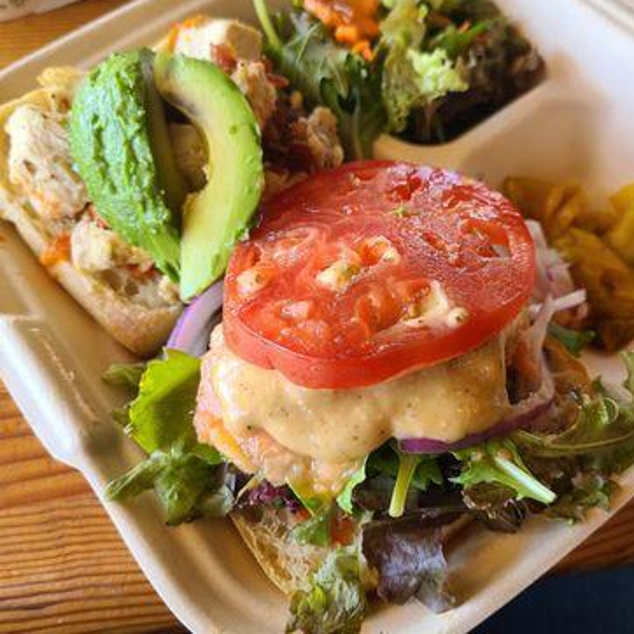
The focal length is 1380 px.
- I want to know how far the red tomato slice at (375, 274) is from the point at (55, 286). In inches, please. Roughly is fine.
- 5 inches
- If I'm looking through this camera, how far away is the red onion slice at (489, 433)? In inches, please. Roughly is fine.
- 14 inches
- Let me know the depth of the avocado slice at (225, 165). In inches, please. Roughly is fine.
- 15 inches
